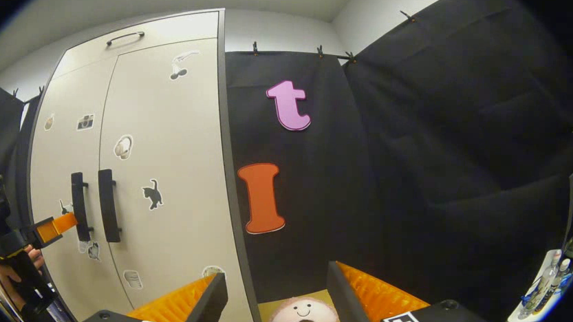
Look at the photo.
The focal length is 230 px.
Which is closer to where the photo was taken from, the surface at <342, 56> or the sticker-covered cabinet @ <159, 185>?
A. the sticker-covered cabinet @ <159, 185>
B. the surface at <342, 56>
A
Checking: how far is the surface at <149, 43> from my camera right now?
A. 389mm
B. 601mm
A
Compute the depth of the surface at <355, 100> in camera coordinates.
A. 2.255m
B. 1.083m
B
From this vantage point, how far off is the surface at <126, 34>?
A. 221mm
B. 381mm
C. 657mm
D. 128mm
B
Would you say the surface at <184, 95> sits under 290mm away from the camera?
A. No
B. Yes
A
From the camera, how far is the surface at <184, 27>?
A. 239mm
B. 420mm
B
